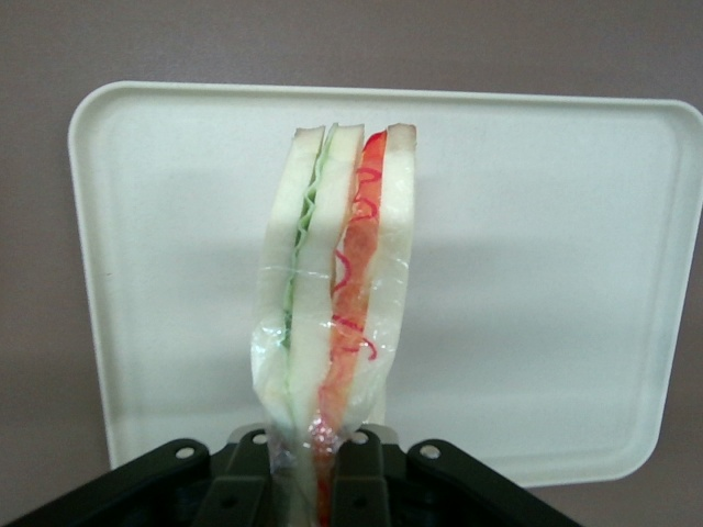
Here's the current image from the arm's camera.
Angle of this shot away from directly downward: 13 degrees
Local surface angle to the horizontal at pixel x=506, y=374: 1 degree
